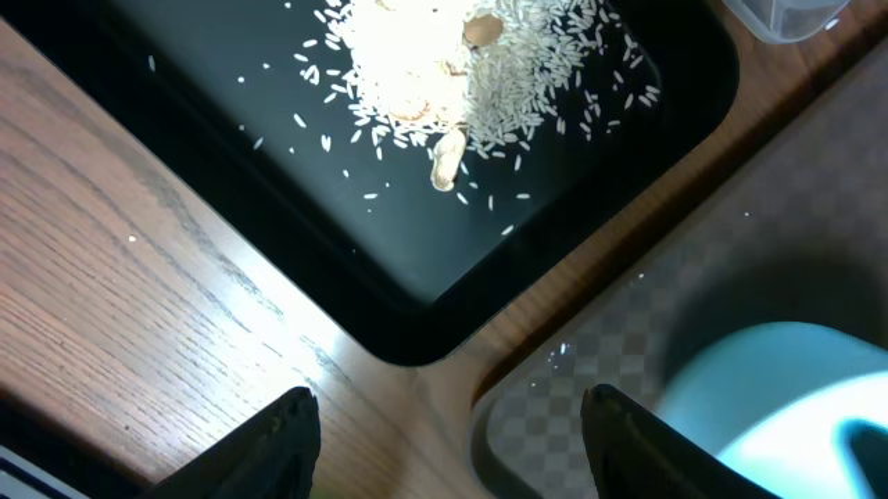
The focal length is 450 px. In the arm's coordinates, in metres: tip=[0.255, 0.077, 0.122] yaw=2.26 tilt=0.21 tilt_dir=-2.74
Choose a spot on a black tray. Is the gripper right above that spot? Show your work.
Black tray: at (408, 268)
Going straight down, the gripper lands at: (430, 252)
Offset right in the picture ≈ -0.011 m
Offset up in the picture ≈ -0.008 m
Picture right, in the arm's axes = (cos(yaw), sin(yaw)) = (cos(2.26), sin(2.26)) = (-0.636, 0.772)
Picture up, in the arm's axes = (-sin(yaw), cos(yaw)) = (-0.772, -0.636)
Move = offset right × picture right + offset up × picture up = -0.011 × (-0.636, 0.772) + (-0.008) × (-0.772, -0.636) = (0.013, -0.003) m
Goal = tip + move = (0.255, 0.077) + (0.013, -0.003) = (0.268, 0.074) m
Distance to move = √(0.013² + (-0.003)²) = 0.013 m
Lined up (within 0.02 m)? 0.013 < 0.02, so yes
